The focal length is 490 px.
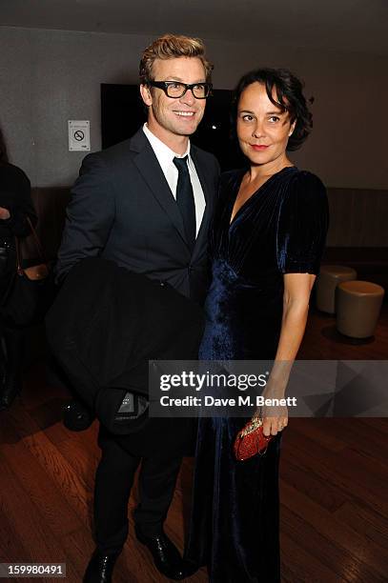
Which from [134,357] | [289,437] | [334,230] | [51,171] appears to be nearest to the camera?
[134,357]

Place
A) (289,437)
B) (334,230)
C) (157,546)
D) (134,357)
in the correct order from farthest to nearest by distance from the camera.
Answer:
(334,230) > (289,437) > (157,546) > (134,357)

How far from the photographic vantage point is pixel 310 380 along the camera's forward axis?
3551mm

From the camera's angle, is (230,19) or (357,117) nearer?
(230,19)

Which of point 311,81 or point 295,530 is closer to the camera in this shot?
point 295,530

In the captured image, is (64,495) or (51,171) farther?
(51,171)

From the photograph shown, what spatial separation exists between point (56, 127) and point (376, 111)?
395 cm

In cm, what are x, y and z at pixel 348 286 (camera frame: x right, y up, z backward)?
(140, 5, -443)

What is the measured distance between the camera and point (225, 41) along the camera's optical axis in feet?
17.9

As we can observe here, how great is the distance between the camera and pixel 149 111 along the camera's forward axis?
1621 millimetres

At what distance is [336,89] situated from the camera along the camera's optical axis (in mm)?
5977

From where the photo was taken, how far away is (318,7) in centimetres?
387

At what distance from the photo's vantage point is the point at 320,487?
239 cm

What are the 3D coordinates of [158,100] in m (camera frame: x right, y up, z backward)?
(-0.11, 0.60, -1.54)

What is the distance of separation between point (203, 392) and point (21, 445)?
1477 mm

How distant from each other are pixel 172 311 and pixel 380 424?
2.23 meters

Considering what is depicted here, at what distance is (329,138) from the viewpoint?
612 cm

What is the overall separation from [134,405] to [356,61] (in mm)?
5986

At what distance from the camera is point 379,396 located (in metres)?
3.35

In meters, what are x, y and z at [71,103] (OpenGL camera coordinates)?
(-1.30, 1.99, -5.16)

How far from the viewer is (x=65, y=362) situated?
1229 millimetres

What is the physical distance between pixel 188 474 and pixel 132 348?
1451 mm

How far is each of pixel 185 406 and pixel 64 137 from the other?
443cm
